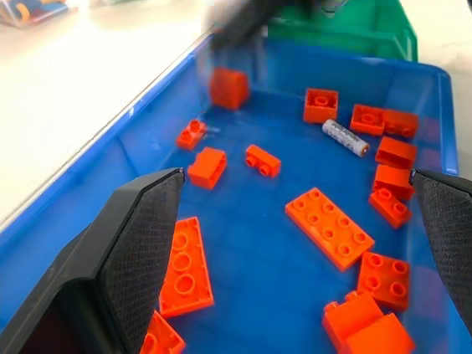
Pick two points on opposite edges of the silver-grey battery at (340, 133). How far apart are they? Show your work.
Physical size ≈ 4.6 cm
Edge pixels: (325, 123), (366, 152)
Apparent size = √((366 - 325)² + (152 - 123)²) = 50 px
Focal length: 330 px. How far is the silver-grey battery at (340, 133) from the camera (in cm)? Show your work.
Distance from the camera = focal length · physical size / apparent size = 330 · 4.6 / 50 = 30.4 cm
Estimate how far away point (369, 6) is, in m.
0.396
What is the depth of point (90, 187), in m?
0.210
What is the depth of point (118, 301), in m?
0.061
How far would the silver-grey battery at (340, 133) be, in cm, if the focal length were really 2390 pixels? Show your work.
Distance from the camera = focal length · physical size / apparent size = 2390 · 4.6 / 50 = 219.9 cm
